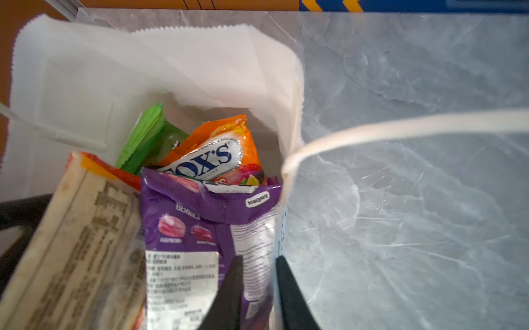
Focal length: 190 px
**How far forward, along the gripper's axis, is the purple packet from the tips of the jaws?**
1.9in

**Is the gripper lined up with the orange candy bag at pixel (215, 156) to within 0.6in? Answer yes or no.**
no

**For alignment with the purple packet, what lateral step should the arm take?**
left by 1.4in

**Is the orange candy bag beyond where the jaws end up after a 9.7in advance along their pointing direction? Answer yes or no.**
no

